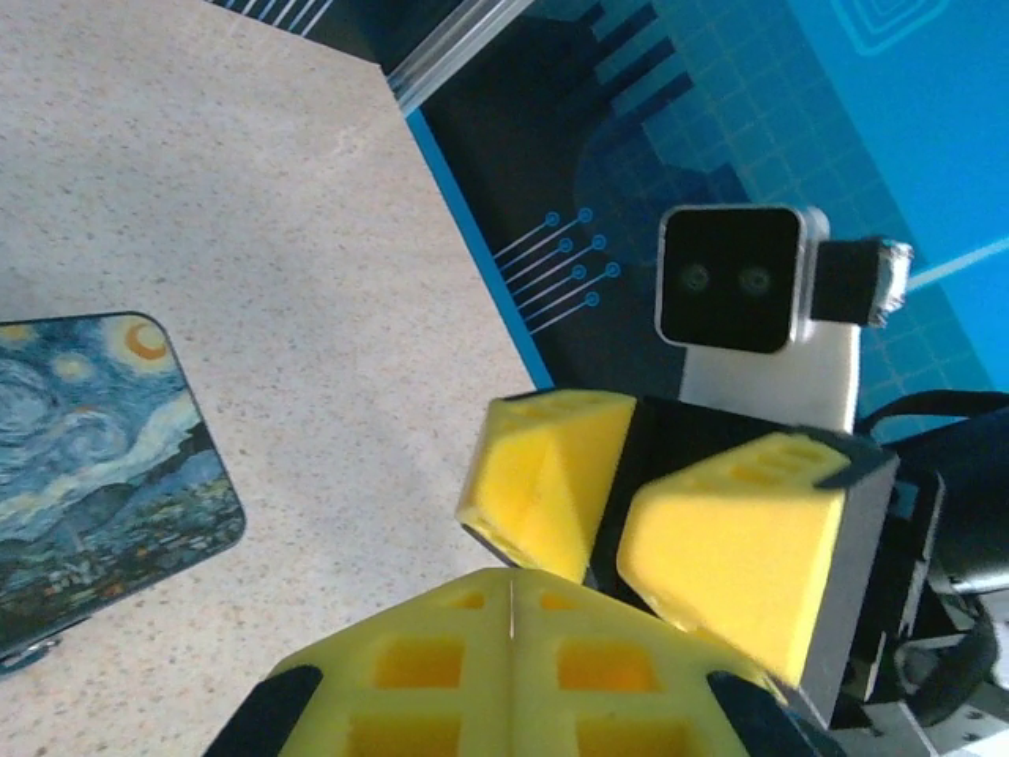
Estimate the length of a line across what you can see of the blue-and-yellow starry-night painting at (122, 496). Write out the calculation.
True span ≈ 13.3 cm
Endpoints: (122, 314), (122, 595)
Apparent span = 595 − 314 = 281 px
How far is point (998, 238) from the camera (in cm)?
54.6
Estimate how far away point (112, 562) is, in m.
0.26
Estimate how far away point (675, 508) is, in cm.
10.2
